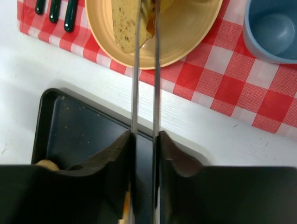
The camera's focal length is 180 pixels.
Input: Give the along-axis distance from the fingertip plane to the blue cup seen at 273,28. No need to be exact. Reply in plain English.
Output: Roughly 136 mm ahead of the tips.
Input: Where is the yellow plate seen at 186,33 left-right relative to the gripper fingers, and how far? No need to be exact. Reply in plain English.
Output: 50 mm right, more or less.
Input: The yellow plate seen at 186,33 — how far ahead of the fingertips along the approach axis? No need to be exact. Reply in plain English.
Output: I'd say 157 mm.
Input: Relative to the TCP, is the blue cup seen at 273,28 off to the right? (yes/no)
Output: Yes
